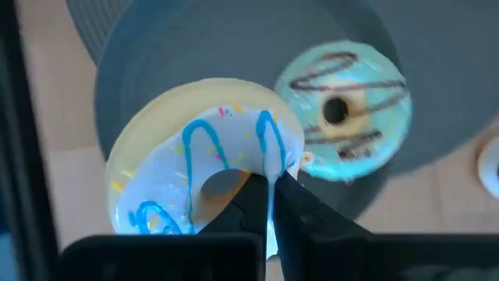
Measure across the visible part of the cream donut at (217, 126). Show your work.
True span ≈ 7.1 cm
Edge pixels: (114, 146), (296, 174)
Span in pixels = √((296 - 114)² + (174 - 146)²) = 184 px
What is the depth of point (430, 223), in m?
0.18
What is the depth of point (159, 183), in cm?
9.0
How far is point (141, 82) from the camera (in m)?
0.16
